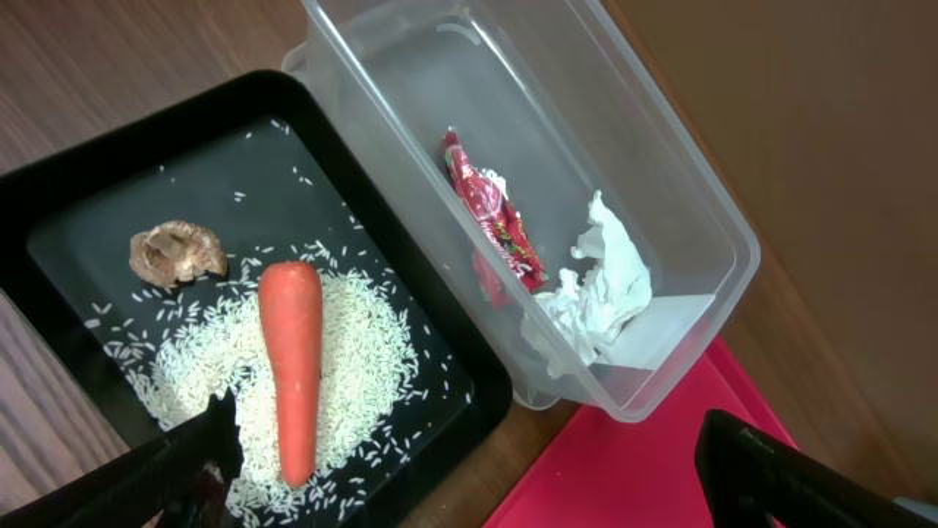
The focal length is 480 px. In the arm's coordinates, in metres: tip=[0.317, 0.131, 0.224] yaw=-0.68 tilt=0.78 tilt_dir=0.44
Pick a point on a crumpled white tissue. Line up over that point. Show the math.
Crumpled white tissue: pixel (601, 279)
Where the gripper would land: (324, 392)
Error right in the picture ~ 0.180 m
Error up in the picture ~ 0.080 m
Picture right, in the arm's axes = (cos(yaw), sin(yaw)) = (cos(-0.68), sin(-0.68)) = (0.778, -0.629)
Picture up, in the arm's axes = (-sin(yaw), cos(yaw)) = (0.629, 0.778)
Move = error right * picture right + error up * picture up = 0.180 * (0.778, -0.629) + 0.080 * (0.629, 0.778) = (0.190, -0.051) m
Target = tip + move = (0.317, 0.131) + (0.190, -0.051) = (0.507, 0.080) m
Length of the move = sqrt(0.190**2 + (-0.051)**2) = 0.197 m
Already lined up (within 0.02 m)? 0.197 >= 0.02, so no
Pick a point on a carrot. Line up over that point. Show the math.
Carrot: pixel (290, 365)
Where the gripper would land: (324, 392)
Error right in the picture ~ -0.023 m
Error up in the picture ~ 0.016 m
Picture right, in the arm's axes = (cos(yaw), sin(yaw)) = (cos(-0.68), sin(-0.68)) = (0.778, -0.629)
Picture up, in the arm's axes = (-sin(yaw), cos(yaw)) = (0.629, 0.778)
Move = error right * picture right + error up * picture up = -0.023 * (0.778, -0.629) + 0.016 * (0.629, 0.778) = (-0.008, 0.027) m
Target = tip + move = (0.317, 0.131) + (-0.008, 0.027) = (0.309, 0.158) m
Length of the move = sqrt((-0.008)**2 + 0.027**2) = 0.028 m
Already lined up (within 0.02 m)? 0.028 >= 0.02, so no
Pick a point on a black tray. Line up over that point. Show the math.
Black tray: pixel (438, 317)
Where the gripper would land: (324, 392)
Error right in the picture ~ 0.073 m
Error up in the picture ~ 0.051 m
Picture right, in the arm's axes = (cos(yaw), sin(yaw)) = (cos(-0.68), sin(-0.68)) = (0.778, -0.629)
Picture up, in the arm's axes = (-sin(yaw), cos(yaw)) = (0.629, 0.778)
Move = error right * picture right + error up * picture up = 0.073 * (0.778, -0.629) + 0.051 * (0.629, 0.778) = (0.089, -0.006) m
Target = tip + move = (0.317, 0.131) + (0.089, -0.006) = (0.406, 0.125) m
Length of the move = sqrt(0.089**2 + (-0.006)**2) = 0.089 m
Already lined up (within 0.02 m)? 0.089 >= 0.02, so no
